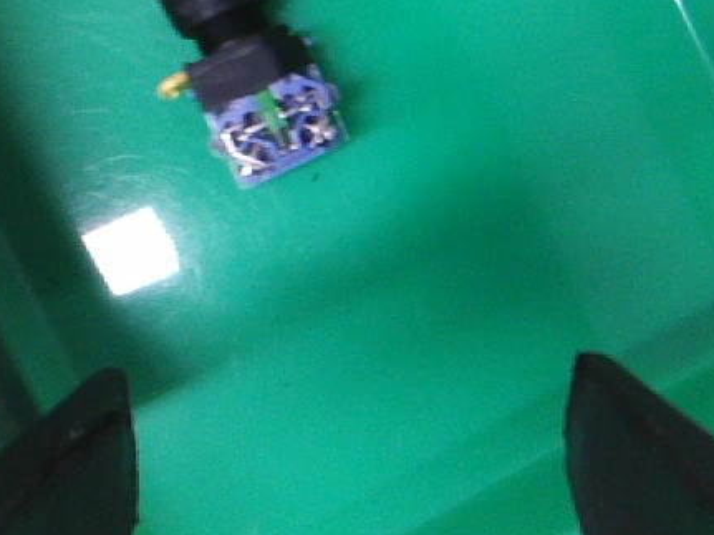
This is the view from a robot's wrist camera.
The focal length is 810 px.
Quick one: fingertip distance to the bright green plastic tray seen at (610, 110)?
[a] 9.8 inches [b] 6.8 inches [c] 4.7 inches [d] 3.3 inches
b

